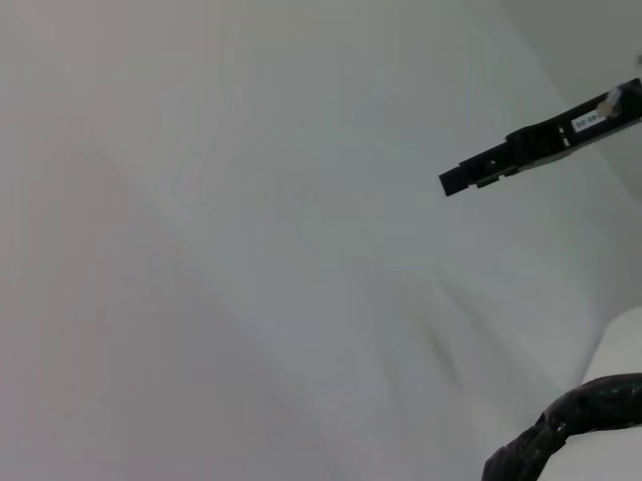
Prompt: Length of the straight line joining point (86, 428) and point (228, 239)? (Unit: mm)
Response: 157 mm.

Prompt: Length of the straight line joining point (192, 43) and point (239, 79)? (Unit: mm)
Response: 45 mm.

Prompt: Length of the straight line joining point (589, 175) and point (236, 34)? (Unit: mm)
Response: 462 mm.

Prompt: Which is farther away in this picture, point (86, 428) or point (589, 175)?
Response: Point (589, 175).

Prompt: What's the depth of point (41, 161) in this frame? (Unit: mm)
Response: 368 mm.

Prompt: How far does point (236, 34) lie from the point of view of this shot? (Unit: mm)
Response: 499 mm.

